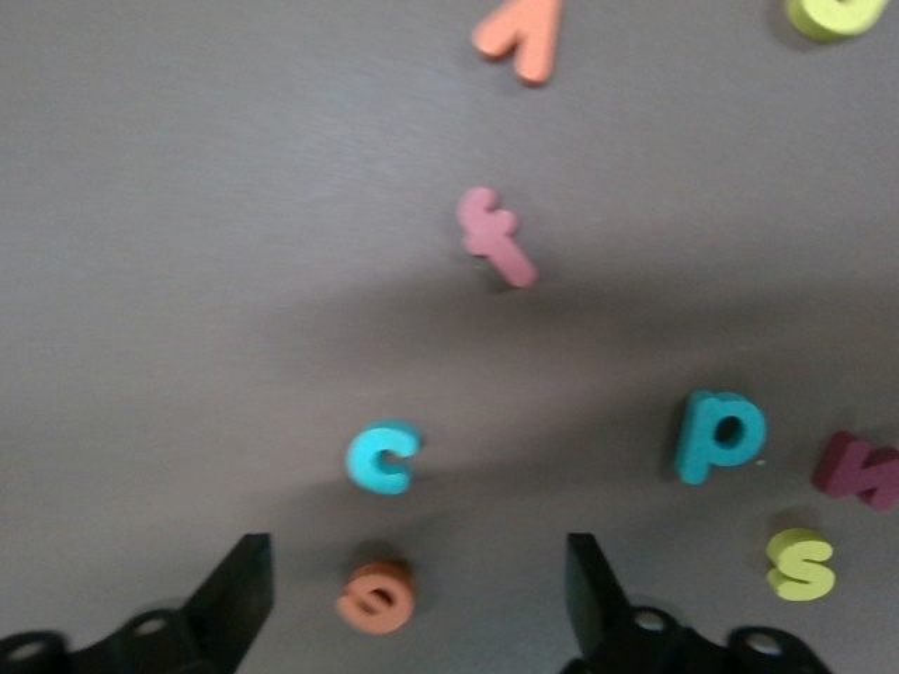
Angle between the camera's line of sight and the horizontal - 78°
